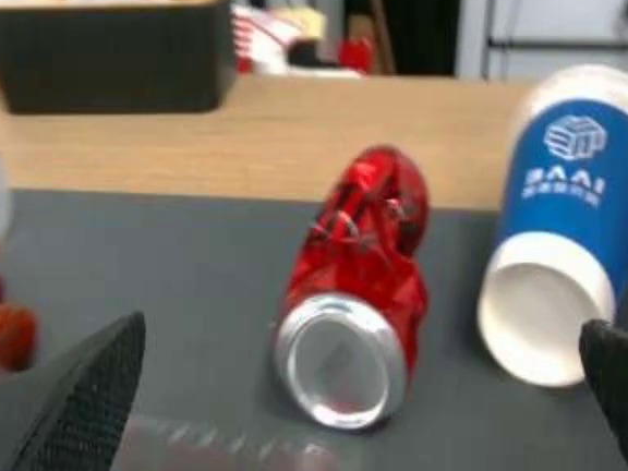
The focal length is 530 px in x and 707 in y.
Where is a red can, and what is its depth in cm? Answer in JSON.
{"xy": [355, 299], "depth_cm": 21.6}
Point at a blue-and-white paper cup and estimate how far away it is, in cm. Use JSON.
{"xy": [592, 162], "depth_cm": 25.3}
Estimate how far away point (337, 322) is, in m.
0.216
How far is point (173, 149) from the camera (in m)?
0.473
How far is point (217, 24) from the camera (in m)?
0.508
